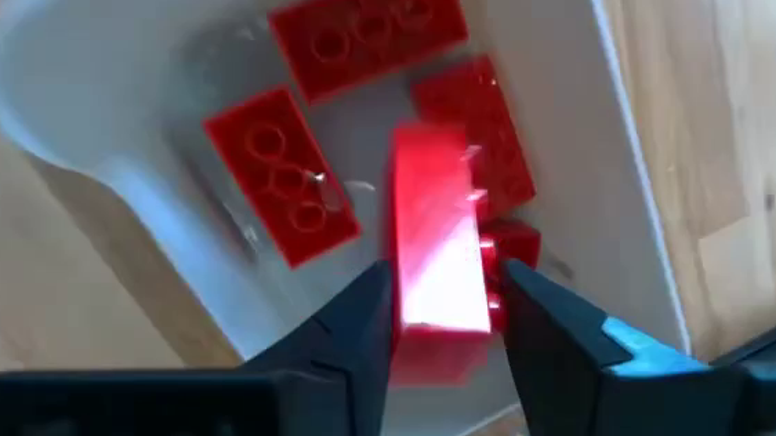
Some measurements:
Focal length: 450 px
The estimated depth of the red block at (439, 250) from the camera is 105 millimeters.
From the image, the width of the red block at (439, 250) is estimated at 21 millimeters.
